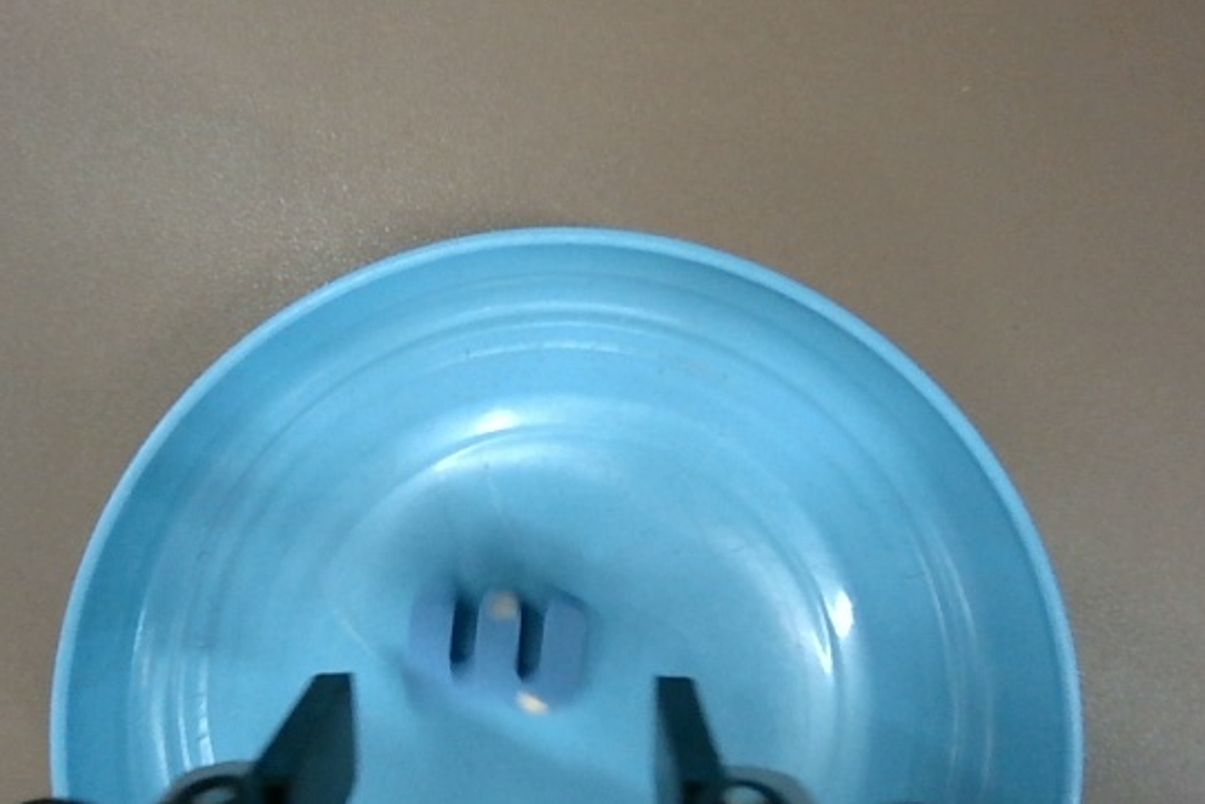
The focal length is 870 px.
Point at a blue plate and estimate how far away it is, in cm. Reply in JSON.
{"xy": [629, 437], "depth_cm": 18.2}
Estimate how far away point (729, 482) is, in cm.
18.2
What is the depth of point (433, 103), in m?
0.189
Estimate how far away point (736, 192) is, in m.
0.189
